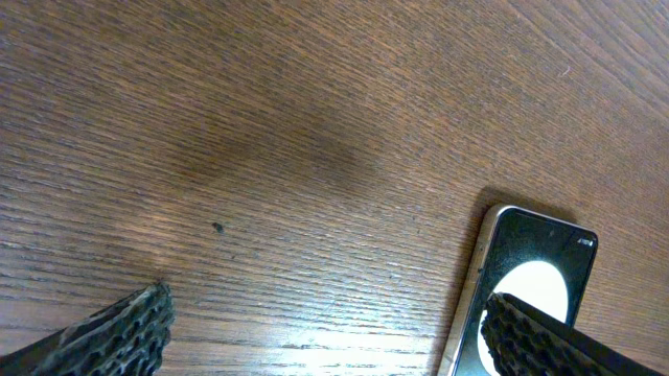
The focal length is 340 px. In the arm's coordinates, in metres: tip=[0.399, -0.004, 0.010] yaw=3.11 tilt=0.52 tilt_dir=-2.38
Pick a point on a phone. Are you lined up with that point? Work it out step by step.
Phone: pixel (533, 257)
Spot straight below the gripper: (307, 281)
Error right in the picture ≈ 0.100 m
Error up in the picture ≈ 0.000 m
Picture right, in the arm's axes = (cos(yaw), sin(yaw)) = (cos(3.11), sin(3.11)) = (-1.000, 0.032)
Picture up, in the arm's axes = (-sin(yaw), cos(yaw)) = (-0.032, -1.000)
Move = error right * picture right + error up * picture up = 0.100 * (-1.000, 0.032) + 0.000 * (-0.032, -1.000) = (-0.100, 0.003) m
New position = tip + move = (0.399, -0.004) + (-0.100, 0.003) = (0.299, -0.001) m
Distance to move = sqrt((-0.100)^2 + 0.003^2) = 0.100 m
Lined up (within 0.02 m)? 0.100 >= 0.02, so no
